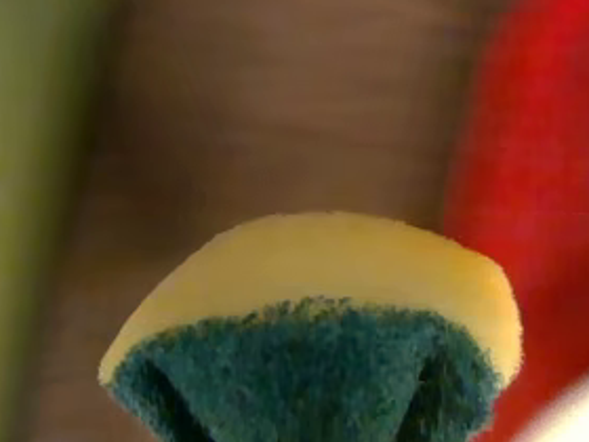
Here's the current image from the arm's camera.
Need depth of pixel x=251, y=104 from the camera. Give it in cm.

18.9 centimetres.

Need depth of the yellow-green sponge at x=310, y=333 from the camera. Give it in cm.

8.0 centimetres.

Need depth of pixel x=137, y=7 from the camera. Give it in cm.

18.7 centimetres.

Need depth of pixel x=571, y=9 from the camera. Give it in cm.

18.4 centimetres.

